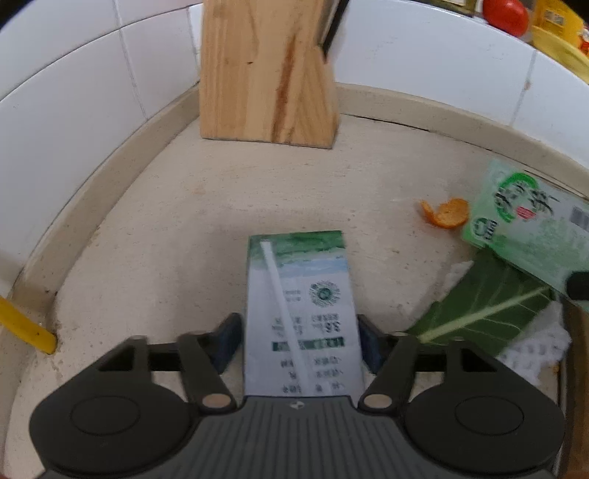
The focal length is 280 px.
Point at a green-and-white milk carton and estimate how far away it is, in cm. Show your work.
Position in the image: (302, 313)
Endpoints: (246, 317), (356, 317)
Size in pixels = 356 - 246 = 110 px
True size ~ 5.0 cm
Depth = focal length * true size / size in pixels = 280 * 5.0 / 110 = 12.7 cm
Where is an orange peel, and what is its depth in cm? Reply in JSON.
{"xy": [447, 214], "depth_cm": 19.9}
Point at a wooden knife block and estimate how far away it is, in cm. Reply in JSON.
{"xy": [265, 74], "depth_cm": 21.6}
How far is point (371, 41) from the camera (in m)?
0.242
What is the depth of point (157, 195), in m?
0.243
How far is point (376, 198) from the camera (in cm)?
22.9
